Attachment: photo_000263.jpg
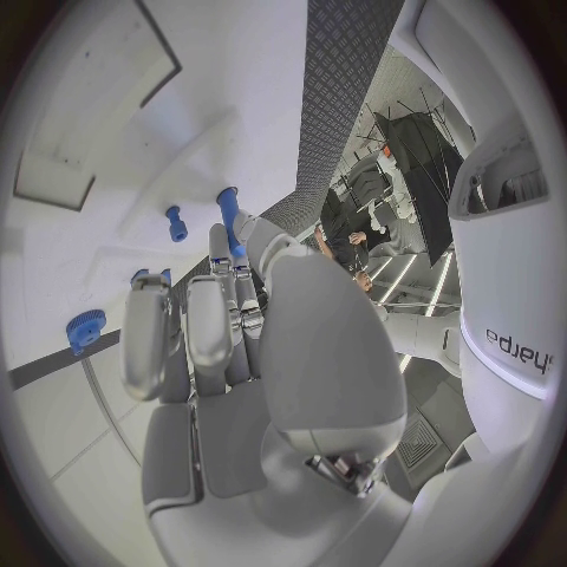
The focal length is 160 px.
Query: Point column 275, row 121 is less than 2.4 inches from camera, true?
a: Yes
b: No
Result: b
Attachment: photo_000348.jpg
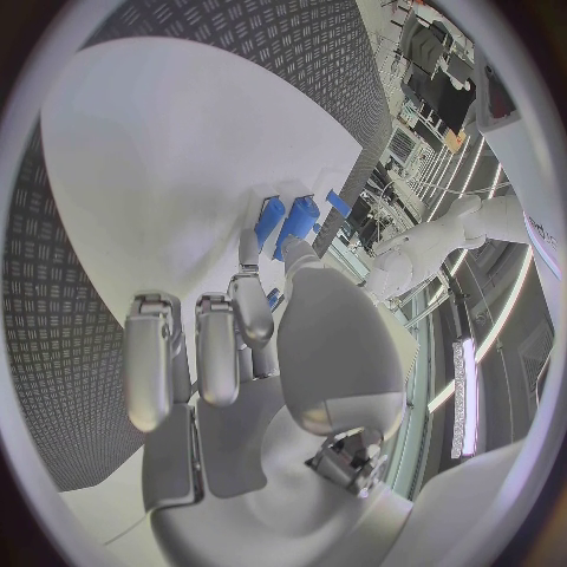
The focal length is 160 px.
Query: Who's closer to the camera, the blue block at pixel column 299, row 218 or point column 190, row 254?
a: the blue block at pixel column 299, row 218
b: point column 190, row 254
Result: b
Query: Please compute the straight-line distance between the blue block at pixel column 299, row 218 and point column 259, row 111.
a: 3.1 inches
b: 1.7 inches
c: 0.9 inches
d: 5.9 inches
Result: a
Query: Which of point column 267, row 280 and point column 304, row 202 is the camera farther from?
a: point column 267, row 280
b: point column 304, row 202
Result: a
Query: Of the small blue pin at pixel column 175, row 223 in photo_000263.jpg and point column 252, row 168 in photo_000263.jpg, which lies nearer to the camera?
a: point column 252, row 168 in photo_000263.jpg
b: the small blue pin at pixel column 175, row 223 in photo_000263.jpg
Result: b
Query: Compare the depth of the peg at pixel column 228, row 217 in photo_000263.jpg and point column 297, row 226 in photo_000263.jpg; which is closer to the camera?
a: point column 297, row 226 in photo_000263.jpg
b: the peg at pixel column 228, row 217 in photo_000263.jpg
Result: b
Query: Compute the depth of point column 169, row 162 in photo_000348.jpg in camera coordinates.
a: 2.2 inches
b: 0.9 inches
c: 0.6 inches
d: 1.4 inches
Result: a
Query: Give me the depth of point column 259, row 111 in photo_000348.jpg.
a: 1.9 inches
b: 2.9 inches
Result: b
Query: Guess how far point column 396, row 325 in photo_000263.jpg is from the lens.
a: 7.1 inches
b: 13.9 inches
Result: b
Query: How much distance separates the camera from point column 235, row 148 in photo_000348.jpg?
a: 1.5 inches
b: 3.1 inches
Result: b
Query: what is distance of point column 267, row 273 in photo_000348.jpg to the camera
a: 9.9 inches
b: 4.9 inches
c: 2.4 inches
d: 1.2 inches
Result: a
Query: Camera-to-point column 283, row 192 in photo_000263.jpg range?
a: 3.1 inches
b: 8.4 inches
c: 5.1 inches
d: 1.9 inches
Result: b
